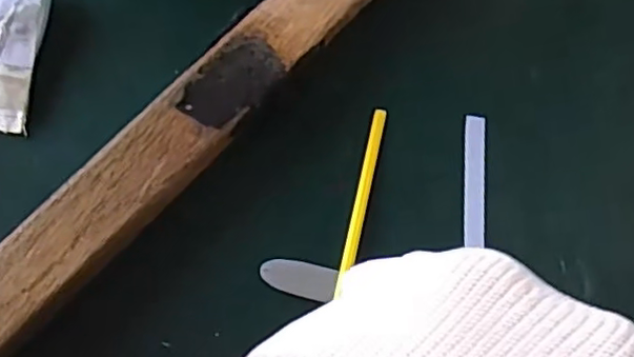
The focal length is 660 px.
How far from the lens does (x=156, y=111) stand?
23.3cm

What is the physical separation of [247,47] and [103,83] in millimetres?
62

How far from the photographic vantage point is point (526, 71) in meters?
0.285

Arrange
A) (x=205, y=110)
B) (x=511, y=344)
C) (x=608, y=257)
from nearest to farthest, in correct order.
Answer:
(x=511, y=344) < (x=205, y=110) < (x=608, y=257)

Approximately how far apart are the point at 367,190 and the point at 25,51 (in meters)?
0.140

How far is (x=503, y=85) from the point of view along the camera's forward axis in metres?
0.280

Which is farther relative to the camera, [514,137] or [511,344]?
[514,137]

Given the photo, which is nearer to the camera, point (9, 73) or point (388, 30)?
point (9, 73)

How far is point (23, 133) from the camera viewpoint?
0.244 meters

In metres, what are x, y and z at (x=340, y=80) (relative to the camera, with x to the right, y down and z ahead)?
(0.008, -0.039, 0.268)

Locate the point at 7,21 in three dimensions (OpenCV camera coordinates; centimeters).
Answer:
(-11.7, -5.9, 24.3)

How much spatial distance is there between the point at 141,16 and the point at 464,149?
0.140m

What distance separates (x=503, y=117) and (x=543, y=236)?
0.165ft

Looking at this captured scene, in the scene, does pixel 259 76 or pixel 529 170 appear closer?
pixel 259 76

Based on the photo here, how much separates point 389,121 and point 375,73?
2.1 centimetres

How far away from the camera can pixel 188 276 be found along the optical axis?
0.246 meters

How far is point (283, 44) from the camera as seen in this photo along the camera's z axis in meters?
0.246

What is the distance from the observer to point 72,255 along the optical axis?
0.702ft

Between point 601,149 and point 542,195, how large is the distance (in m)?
0.034

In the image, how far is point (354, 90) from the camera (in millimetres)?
267

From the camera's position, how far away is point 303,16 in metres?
0.251

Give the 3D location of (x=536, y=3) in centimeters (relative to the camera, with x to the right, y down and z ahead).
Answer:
(9.3, -7.4, 29.5)

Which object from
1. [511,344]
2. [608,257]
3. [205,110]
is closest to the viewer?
[511,344]
